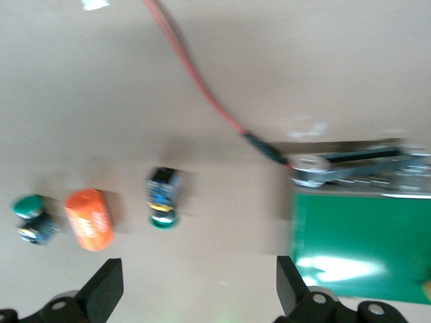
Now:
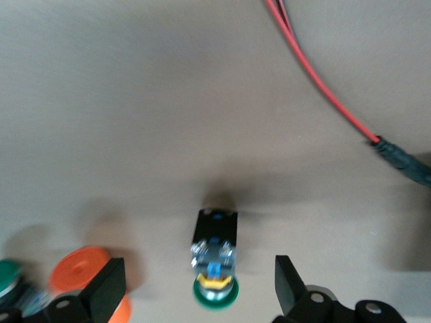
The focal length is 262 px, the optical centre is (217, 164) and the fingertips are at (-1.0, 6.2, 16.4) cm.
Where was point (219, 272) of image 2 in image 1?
[163, 201]
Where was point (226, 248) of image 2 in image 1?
[168, 187]
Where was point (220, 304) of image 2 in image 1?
[166, 226]
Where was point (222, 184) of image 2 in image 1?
[168, 151]
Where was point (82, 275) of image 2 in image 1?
[85, 202]
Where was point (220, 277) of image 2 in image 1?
[164, 205]
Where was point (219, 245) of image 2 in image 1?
[163, 184]
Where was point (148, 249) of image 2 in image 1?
[126, 193]
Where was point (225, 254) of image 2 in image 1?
[167, 191]
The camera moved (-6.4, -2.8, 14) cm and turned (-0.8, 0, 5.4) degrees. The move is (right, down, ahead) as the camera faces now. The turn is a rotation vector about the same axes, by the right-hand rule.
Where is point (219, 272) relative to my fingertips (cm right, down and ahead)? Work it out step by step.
Match in image 1: (163, 201)
Lens distortion: small
With the camera's turn undone = (163, 201) rotated by (0.8, 0, -5.4) degrees = (167, 202)
Parallax in y = 202 - 272 = -70 px
Pixels from centre = 202 - 164 = 38 px
Depth = (focal length × move down - pixels from centre × move ahead) / parallax = (262 × (-2.8) - 38 × 14) / (-70) = (-733.6 - 532) / (-70) = -1265.6 / (-70) = 18.1 cm
Right of the camera = (x - centre x) × depth / focal length = (219 - 217) × 18.1 / 262 = 0.1 cm
Down from the camera = (y - centre y) × depth / focal length = (272 - 164) × 18.1 / 262 = 7.5 cm
From the fingertips = (right, down, depth) - fingertips = (0.1, 7.5, 18.1) - (-1.0, 6.2, 16.4) = (1.1, 1.3, 1.7) cm
Between the fingers? no
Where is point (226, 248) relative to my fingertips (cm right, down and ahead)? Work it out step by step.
Match in image 1: (168, 187)
Lens distortion: small
With the camera's turn undone = (168, 187) rotated by (0.8, 0, -5.4) degrees = (170, 188)
Parallax in y = 188 - 248 = -60 px
Pixels from centre = 188 - 164 = 24 px
Depth = (focal length × move down - pixels from centre × move ahead) / parallax = (262 × (-2.8) - 24 × 14) / (-60) = (-733.6 - 336) / (-60) = -1069.6 / (-60) = 17.8 cm
Right of the camera = (x - centre x) × depth / focal length = (226 - 217) × 17.8 / 262 = 0.6 cm
Down from the camera = (y - centre y) × depth / focal length = (248 - 164) × 17.8 / 262 = 5.7 cm
From the fingertips = (right, down, depth) - fingertips = (0.6, 5.7, 17.8) - (-1.0, 6.2, 16.4) = (1.6, -0.5, 1.4) cm
Between the fingers? maybe
